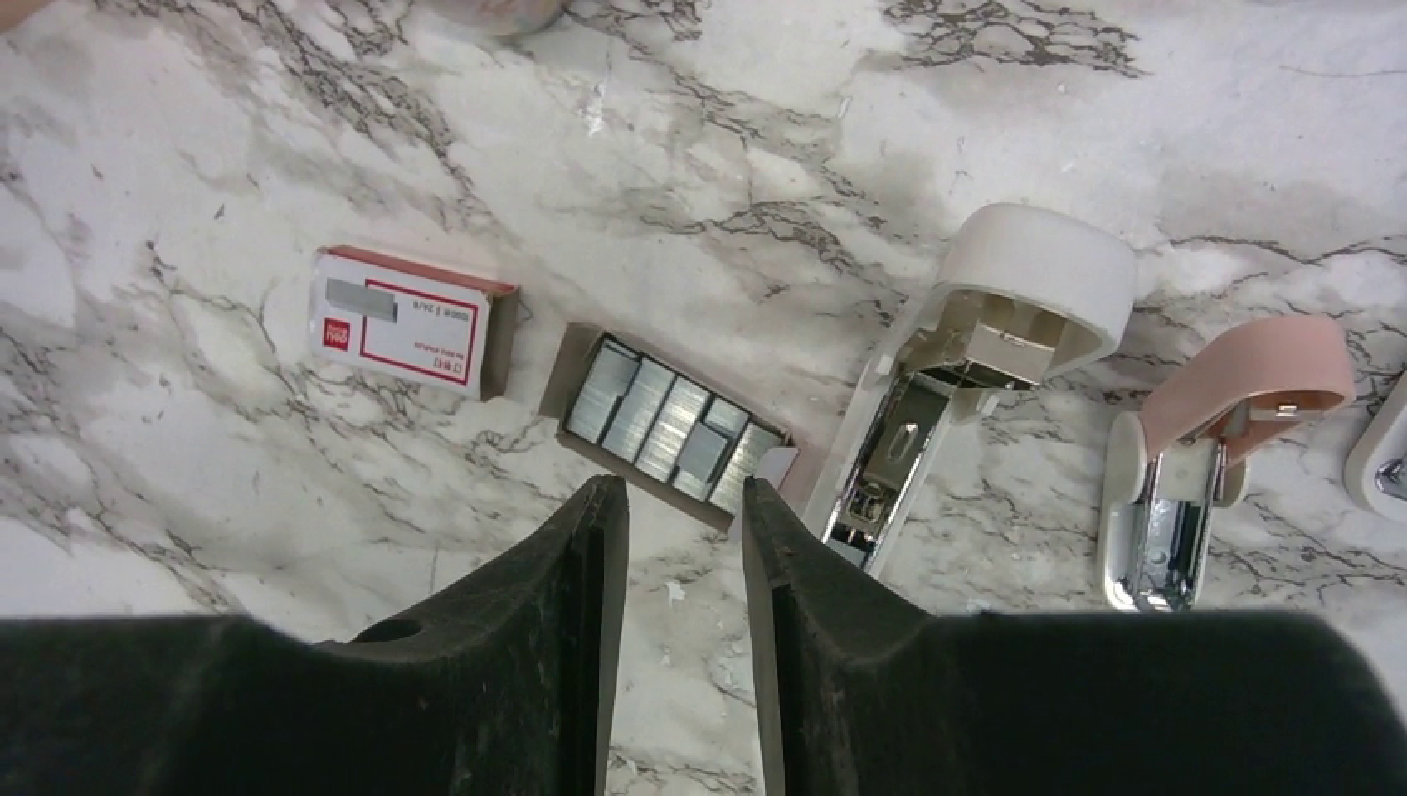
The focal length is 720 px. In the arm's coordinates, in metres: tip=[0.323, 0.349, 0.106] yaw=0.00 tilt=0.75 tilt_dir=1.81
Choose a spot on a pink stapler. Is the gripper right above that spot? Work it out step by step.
Pink stapler: at (1263, 382)
Where the gripper would land: (748, 423)
Error right in the image: about 0.114 m
Error up in the image: about 0.022 m
Image right, in the arm's axes = (cos(yaw), sin(yaw)) = (cos(0.00), sin(0.00)) = (1.000, 0.000)
Image up, in the arm's axes = (-sin(yaw), cos(yaw)) = (0.000, 1.000)
Move = error right * image right + error up * image up = 0.114 * (1.000, 0.000) + 0.022 * (0.000, 1.000) = (0.114, 0.022) m
Target = tip + move = (0.323, 0.349) + (0.114, 0.022) = (0.437, 0.371) m
Length of the move = sqrt(0.114^2 + 0.022^2) = 0.116 m
Lined up (within 0.02 m)? 0.116 >= 0.02, so no
